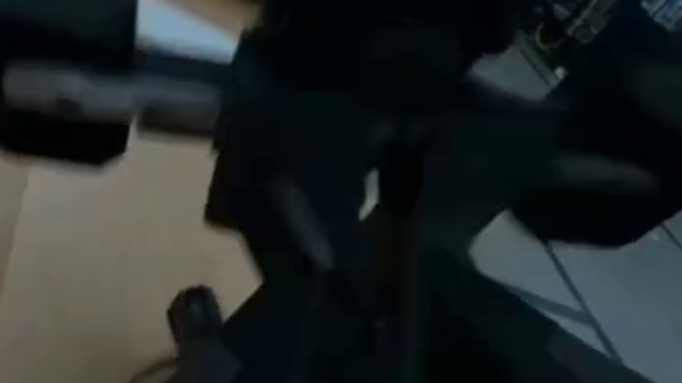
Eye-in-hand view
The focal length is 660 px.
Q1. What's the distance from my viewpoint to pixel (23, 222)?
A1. 8.6 inches.

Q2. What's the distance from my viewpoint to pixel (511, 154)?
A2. 5.8 inches.

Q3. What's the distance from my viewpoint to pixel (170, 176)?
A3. 11.3 inches.

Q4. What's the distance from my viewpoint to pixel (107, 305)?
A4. 8.6 inches.

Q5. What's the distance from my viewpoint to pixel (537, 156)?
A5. 6.0 inches.

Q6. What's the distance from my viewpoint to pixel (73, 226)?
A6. 9.1 inches.

